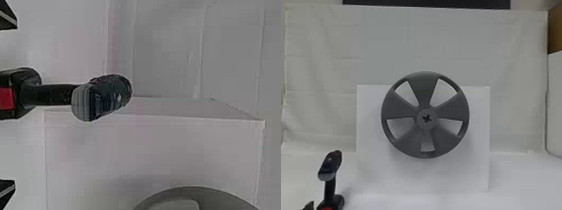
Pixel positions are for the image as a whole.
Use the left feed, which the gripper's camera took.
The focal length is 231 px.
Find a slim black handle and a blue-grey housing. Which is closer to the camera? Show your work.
Slim black handle: pixel (48, 95), depth: about 30.3 cm
Blue-grey housing: pixel (102, 98), depth: about 26.7 cm
Comparison: 26.7 < 30.3
Closer: blue-grey housing
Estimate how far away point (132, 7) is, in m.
0.967
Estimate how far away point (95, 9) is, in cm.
80.7
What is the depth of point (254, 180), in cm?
41.5
